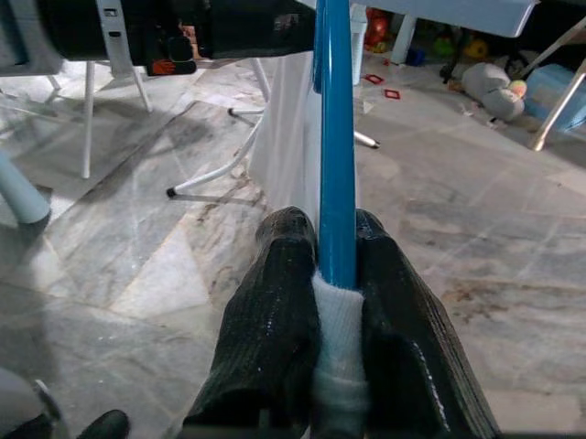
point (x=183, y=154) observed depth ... 1.30 m
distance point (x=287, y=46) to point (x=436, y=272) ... 1.02 m
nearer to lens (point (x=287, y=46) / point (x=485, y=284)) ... point (x=287, y=46)
